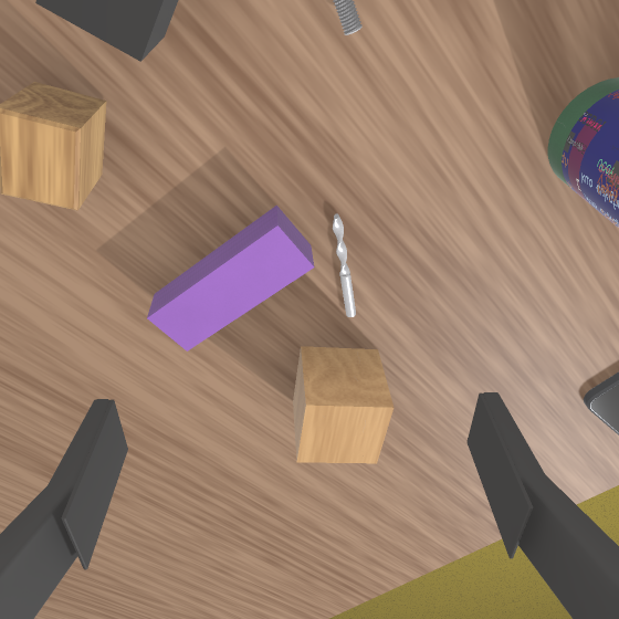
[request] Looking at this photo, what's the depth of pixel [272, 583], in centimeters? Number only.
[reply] 49.2
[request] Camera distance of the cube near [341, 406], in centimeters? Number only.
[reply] 28.1
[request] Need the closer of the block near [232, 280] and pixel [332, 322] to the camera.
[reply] block near [232, 280]
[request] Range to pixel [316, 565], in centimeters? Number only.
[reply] 47.8
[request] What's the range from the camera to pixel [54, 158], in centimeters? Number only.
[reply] 19.8
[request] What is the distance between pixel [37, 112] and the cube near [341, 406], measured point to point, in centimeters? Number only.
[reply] 19.6
